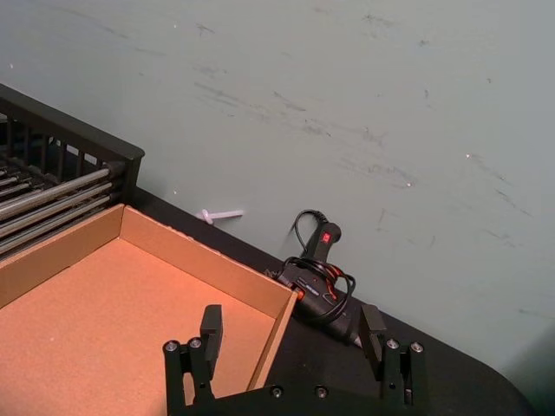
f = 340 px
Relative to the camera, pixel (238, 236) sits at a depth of 457 millimeters.
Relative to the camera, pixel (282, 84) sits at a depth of 374 millimeters.
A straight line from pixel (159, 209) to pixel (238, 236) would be 109 millimeters long.
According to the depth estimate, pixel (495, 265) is 374 millimeters from the camera.
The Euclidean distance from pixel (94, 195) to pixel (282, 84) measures 224 millimeters.
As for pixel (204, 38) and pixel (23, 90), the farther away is pixel (23, 90).
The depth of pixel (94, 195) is 327 millimeters.
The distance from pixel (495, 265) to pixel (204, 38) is 411 millimeters.
